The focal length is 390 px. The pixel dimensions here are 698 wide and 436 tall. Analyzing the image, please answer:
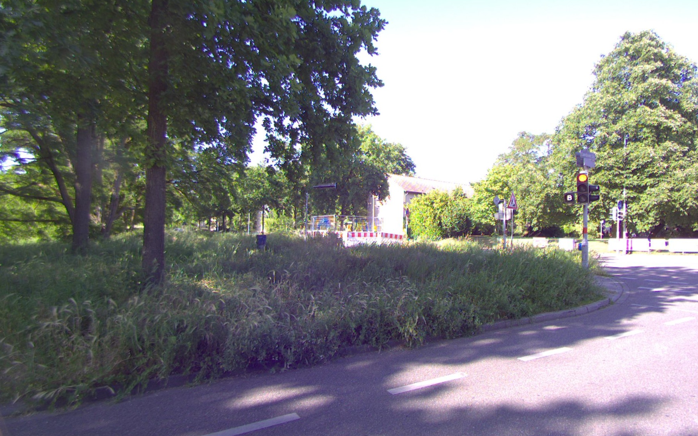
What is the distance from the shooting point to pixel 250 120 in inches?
249

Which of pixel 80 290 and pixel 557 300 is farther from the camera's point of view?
pixel 557 300

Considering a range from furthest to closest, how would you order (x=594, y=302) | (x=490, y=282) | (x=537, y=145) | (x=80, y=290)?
(x=537, y=145) > (x=594, y=302) > (x=490, y=282) > (x=80, y=290)

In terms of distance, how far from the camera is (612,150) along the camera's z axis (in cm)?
2788

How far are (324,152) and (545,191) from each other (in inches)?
1202

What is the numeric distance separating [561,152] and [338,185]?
1928 cm

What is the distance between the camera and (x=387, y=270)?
8.06 metres

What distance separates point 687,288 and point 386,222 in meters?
51.3

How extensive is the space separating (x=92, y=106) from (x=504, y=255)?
32.3ft

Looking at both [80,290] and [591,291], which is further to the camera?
[591,291]

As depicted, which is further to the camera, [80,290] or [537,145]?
[537,145]

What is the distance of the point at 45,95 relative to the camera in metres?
7.31

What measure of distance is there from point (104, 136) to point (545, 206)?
3158cm

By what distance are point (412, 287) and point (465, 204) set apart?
134 ft

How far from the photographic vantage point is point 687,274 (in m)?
12.8

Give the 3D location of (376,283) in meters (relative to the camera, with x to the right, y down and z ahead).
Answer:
(0.45, 1.03, 6.31)

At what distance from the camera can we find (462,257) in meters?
8.69

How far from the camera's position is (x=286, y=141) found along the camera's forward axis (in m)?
7.89

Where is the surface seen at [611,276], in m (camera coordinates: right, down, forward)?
(8.60, 1.84, 12.43)

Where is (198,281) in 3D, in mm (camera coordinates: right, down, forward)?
(-2438, 988, 6360)

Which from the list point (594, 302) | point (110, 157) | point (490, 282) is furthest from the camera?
point (110, 157)

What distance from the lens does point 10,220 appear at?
2169 centimetres

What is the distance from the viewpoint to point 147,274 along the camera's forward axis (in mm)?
5546
